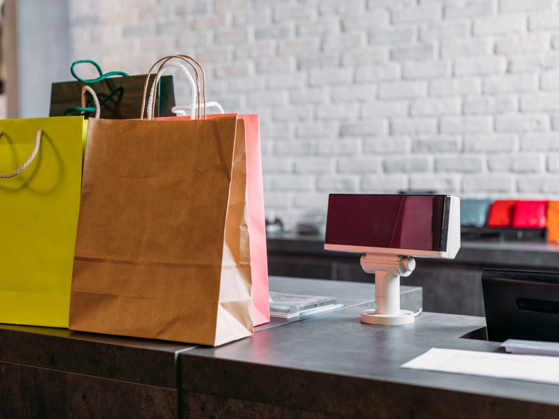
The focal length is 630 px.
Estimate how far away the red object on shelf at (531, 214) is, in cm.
241.6
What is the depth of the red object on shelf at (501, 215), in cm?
247.7
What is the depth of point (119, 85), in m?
1.220
